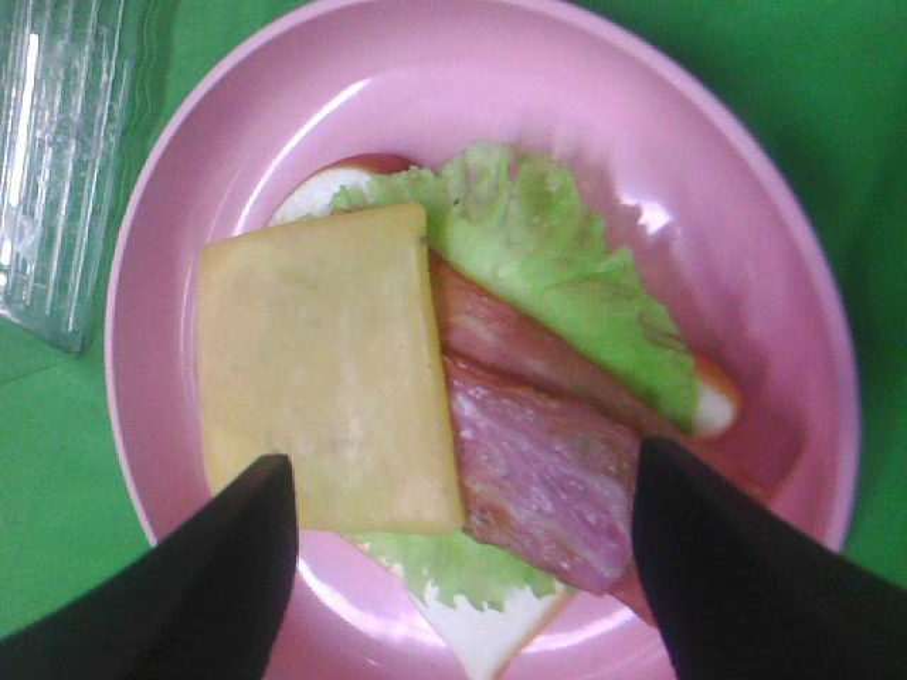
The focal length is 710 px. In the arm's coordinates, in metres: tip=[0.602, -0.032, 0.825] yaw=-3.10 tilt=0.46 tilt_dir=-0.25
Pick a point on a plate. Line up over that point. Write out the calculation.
Plate: at (414, 78)
Spot straight below the gripper: (545, 399)
Gap right in the image ≈ -0.048 m
Gap up in the image ≈ 0.075 m
Image right, in the arm's axes = (cos(yaw), sin(yaw)) = (cos(-3.10), sin(-3.10)) = (-0.999, -0.042)
Image up, in the arm's axes = (-sin(yaw), cos(yaw)) = (0.042, -0.999)
Move = gap right × image right + gap up × image up = -0.048 × (-0.999, -0.042) + 0.075 × (0.042, -0.999) = (0.051, -0.073) m
Target = tip + move = (0.602, -0.032) + (0.051, -0.073) = (0.653, -0.105) m
Distance to move = √(0.051² + (-0.073)²) = 0.089 m
Lined up before the move (within 0.02 m)? 0.089 ≥ 0.02, so no
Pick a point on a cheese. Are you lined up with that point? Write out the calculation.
Cheese: at (319, 369)
Spot straight below the gripper: (545, 399)
Gap right in the image ≈ -0.062 m
Gap up in the image ≈ 0.000 m
Image right, in the arm's axes = (cos(yaw), sin(yaw)) = (cos(-3.10), sin(-3.10)) = (-0.999, -0.042)
Image up, in the arm's axes = (-sin(yaw), cos(yaw)) = (0.042, -0.999)
Move = gap right × image right + gap up × image up = -0.062 × (-0.999, -0.042) + 0.000 × (0.042, -0.999) = (0.062, 0.003) m
Target = tip + move = (0.602, -0.032) + (0.062, 0.003) = (0.664, -0.029) m
Distance to move = √(0.062² + 0.003²) = 0.062 m
Lined up (within 0.02 m)? 0.062 ≥ 0.02, so no
